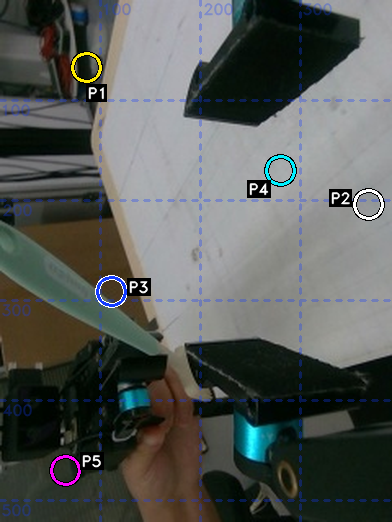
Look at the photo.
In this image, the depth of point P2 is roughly 23 cm.
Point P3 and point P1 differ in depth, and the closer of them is point P3.
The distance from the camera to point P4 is 29 cm.
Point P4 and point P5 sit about 242 cm from each other.
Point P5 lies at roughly 211 cm from the camera.
